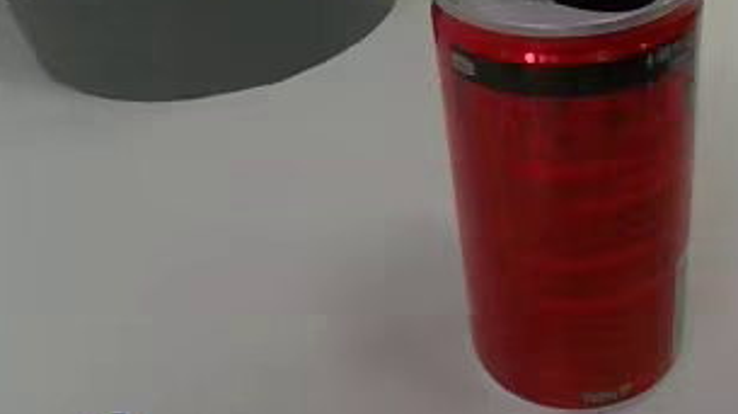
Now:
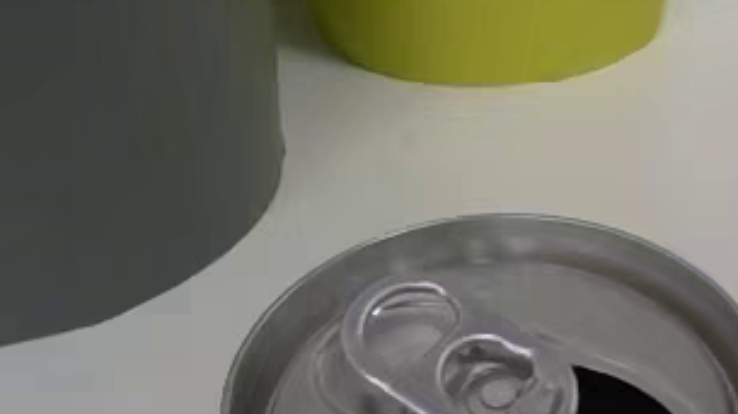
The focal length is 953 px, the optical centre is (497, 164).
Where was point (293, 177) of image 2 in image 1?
out of view
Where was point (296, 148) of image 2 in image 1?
out of view
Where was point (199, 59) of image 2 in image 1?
out of view
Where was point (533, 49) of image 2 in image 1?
out of view
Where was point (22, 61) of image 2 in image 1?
out of view
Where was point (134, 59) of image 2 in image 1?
out of view
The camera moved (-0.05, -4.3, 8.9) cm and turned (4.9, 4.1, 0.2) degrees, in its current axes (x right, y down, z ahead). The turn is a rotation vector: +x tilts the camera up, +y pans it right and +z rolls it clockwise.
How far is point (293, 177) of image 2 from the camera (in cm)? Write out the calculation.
In image 1: out of view, so can't triangulate
Depth ≈ 32.2 cm
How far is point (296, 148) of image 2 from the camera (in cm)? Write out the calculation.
In image 1: out of view, so can't triangulate
Depth ≈ 33.8 cm
